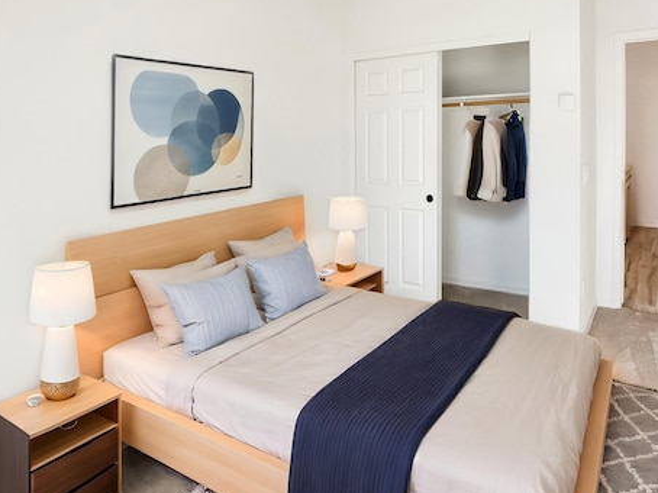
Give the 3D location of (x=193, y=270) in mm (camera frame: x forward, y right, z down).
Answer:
(2909, -692, 121)

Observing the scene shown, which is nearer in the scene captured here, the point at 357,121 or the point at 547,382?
the point at 547,382

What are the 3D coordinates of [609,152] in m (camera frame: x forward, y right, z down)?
(4.62, 2.17, -0.73)

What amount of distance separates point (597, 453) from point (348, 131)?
3.07 metres

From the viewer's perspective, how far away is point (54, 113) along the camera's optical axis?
94.5 inches

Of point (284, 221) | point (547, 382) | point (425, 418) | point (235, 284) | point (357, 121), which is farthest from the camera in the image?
point (357, 121)

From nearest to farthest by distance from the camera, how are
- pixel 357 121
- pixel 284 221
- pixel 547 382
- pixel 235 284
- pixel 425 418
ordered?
pixel 425 418, pixel 547 382, pixel 235 284, pixel 284 221, pixel 357 121

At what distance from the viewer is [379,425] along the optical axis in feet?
6.36

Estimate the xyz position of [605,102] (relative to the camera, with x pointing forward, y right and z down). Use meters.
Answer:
(4.56, 2.12, -1.12)

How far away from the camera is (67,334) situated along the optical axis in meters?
2.25

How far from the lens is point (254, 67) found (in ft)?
11.7

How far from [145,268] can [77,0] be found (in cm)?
128

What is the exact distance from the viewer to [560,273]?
12.9ft

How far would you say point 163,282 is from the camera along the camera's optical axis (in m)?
2.70

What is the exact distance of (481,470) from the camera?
5.76 ft

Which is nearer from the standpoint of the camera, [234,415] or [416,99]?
[234,415]

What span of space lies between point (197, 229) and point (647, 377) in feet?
8.94

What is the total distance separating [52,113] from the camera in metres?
2.40

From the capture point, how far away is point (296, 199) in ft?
13.2

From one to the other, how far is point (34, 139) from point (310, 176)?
2216 millimetres

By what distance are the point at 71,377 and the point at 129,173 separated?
1022 mm

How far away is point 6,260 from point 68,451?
0.79m

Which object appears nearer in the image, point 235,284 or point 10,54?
point 10,54
